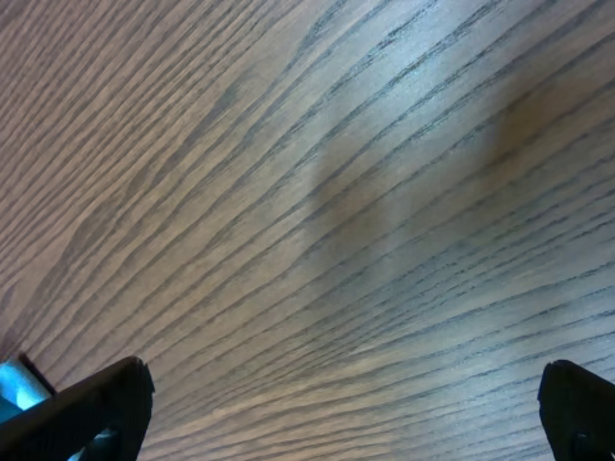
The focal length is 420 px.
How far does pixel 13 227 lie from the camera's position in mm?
234

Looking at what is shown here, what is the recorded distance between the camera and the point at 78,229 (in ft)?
0.711

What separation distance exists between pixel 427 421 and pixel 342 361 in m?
0.047

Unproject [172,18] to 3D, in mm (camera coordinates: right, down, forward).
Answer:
(-50, -80, 160)

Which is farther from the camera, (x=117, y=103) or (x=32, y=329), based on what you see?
(x=32, y=329)

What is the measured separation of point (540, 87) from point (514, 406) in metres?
0.125

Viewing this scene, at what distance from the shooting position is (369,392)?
0.616 ft

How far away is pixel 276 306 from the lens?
0.190 metres

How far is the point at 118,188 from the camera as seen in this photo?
198mm

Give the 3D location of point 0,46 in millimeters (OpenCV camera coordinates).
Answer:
(-134, -81, 194)

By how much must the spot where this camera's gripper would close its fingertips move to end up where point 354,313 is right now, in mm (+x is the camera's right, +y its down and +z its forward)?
(12, 1, 82)

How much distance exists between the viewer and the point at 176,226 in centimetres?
19.4

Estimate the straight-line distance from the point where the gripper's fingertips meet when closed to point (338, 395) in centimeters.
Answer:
10.9

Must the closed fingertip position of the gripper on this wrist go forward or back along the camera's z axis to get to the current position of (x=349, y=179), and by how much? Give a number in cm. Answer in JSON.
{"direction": "forward", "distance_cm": 6.2}

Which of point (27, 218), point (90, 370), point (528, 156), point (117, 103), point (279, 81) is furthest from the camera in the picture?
point (90, 370)

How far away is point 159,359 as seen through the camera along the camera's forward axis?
0.230 m

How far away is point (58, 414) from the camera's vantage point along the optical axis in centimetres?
7.0

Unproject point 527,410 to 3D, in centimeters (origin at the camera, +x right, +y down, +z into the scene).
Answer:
(9.0, 7.4, 16.3)

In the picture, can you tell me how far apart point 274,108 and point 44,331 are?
0.662 ft

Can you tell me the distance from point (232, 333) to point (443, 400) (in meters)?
0.102

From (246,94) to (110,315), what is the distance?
145 millimetres

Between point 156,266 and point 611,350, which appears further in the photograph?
point 156,266

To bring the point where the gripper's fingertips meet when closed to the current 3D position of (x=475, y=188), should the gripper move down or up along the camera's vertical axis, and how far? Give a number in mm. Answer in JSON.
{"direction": "up", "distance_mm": 49}

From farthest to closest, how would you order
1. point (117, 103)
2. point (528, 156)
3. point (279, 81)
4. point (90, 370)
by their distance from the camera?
point (90, 370) → point (117, 103) → point (279, 81) → point (528, 156)

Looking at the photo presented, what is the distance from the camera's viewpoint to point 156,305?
21.6cm

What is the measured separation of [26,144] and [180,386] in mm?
143

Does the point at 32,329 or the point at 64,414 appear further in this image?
the point at 32,329
